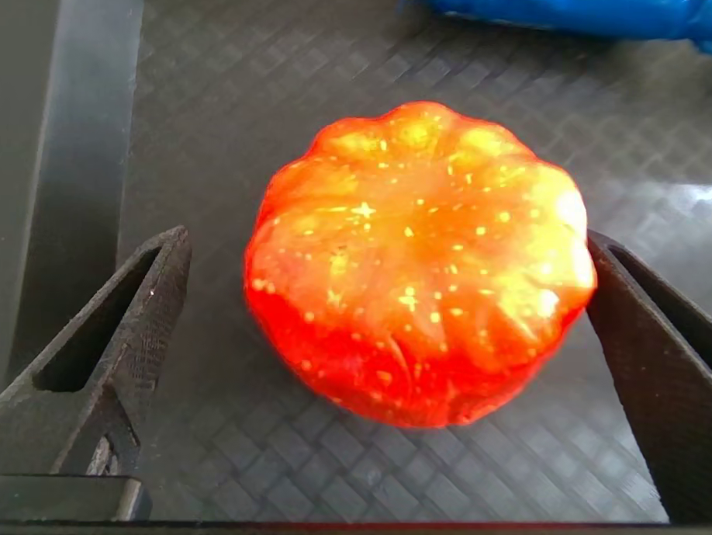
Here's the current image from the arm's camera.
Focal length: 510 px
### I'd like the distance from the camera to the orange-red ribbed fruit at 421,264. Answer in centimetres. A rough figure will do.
10 centimetres

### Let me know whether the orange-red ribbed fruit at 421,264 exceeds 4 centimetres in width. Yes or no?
yes

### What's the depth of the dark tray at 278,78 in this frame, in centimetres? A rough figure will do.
17 centimetres

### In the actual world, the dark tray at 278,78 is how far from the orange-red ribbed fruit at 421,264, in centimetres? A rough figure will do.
10 centimetres

